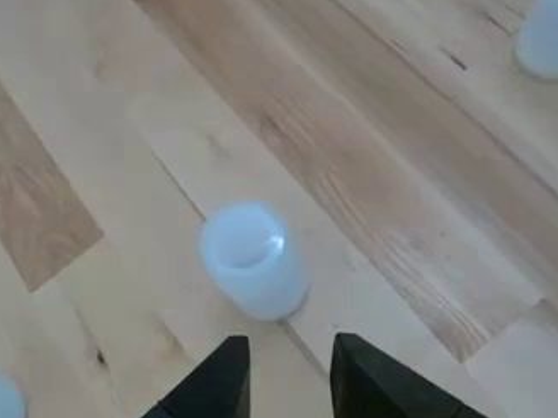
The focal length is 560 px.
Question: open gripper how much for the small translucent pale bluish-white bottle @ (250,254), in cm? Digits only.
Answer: 3.0

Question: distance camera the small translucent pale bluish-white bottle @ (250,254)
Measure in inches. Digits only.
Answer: 7.4

